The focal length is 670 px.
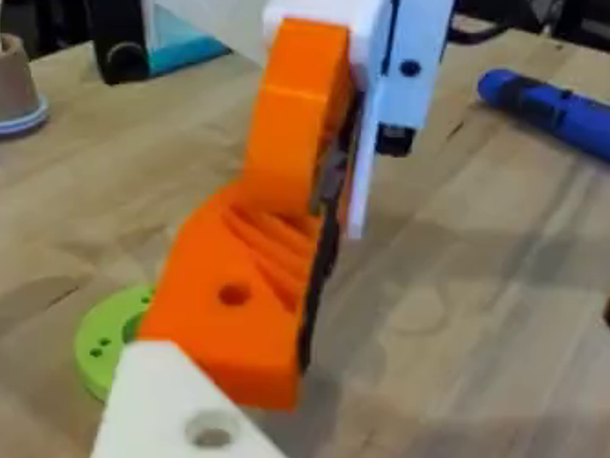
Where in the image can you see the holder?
(105,338)

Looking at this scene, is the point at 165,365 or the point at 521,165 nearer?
the point at 165,365

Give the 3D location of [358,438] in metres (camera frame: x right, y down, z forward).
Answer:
(0.028, 0.110, 0.346)

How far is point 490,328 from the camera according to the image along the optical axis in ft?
1.392

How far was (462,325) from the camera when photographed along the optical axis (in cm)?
42.6

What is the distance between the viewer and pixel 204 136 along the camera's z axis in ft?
1.981

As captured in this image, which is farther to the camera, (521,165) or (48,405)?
(521,165)

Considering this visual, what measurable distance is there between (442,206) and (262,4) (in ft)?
0.985

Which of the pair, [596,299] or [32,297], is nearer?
[32,297]

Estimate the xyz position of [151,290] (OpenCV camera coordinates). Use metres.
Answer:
(-0.093, 0.037, 0.401)

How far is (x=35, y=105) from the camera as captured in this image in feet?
1.936

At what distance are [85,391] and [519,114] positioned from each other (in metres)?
0.499

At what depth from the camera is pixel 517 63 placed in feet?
2.678

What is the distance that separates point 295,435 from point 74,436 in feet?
0.371

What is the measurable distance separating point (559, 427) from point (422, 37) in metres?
0.237

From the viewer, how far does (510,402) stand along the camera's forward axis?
37.5 cm

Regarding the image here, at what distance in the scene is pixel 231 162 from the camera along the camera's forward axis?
1.873ft

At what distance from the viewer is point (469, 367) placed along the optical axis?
0.395 metres
